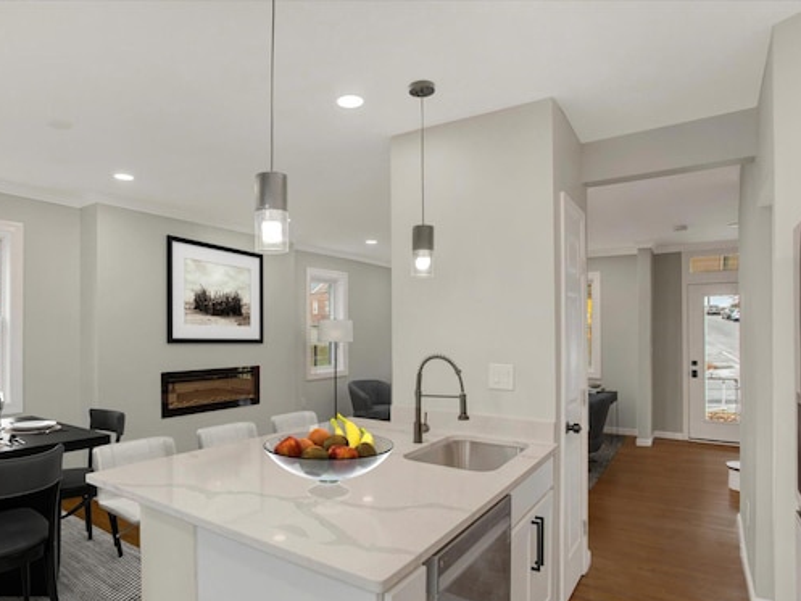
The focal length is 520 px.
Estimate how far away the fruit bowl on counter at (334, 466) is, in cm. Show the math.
Edge pixels: (263, 447), (393, 447)
True size ≈ 39.4 cm
Size in pixels = 393 − 263 = 130 px
Distance = focal length × true size / size in pixels = 520 × 39.4 / 130 = 157.6 cm
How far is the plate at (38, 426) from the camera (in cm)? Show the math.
Edge pixels: (10, 429), (59, 425)
True size ≈ 29.5 cm
Size in pixels = √((59 − 10)² + (429 − 425)²) = 49 px
Distance = focal length × true size / size in pixels = 520 × 29.5 / 49 = 313.1 cm
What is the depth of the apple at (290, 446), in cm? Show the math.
Edge pixels: (273, 447), (303, 447)
True size ≈ 9.3 cm
Size in pixels = 303 − 273 = 30 px
Distance = focal length × true size / size in pixels = 520 × 9.3 / 30 = 161.2 cm
